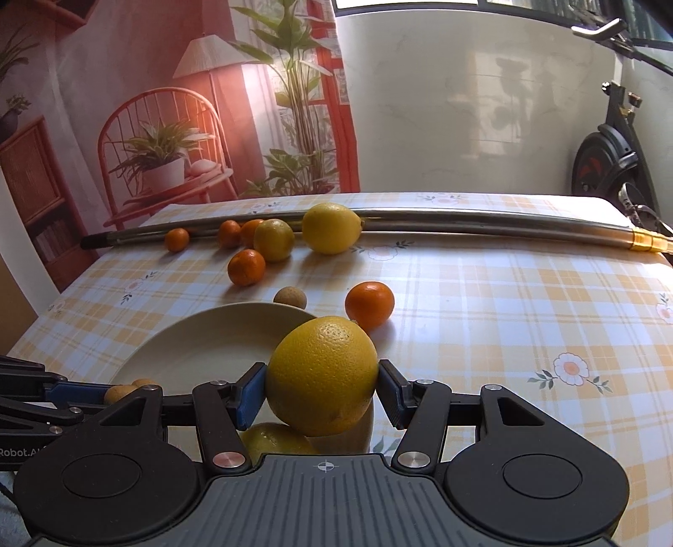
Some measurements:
How much jaw opening does the yellow orange seen at (322, 374) require, in cm?
4.6
Estimate the distance between the camera and the yellow orange seen at (322, 374). [cm]
11.6
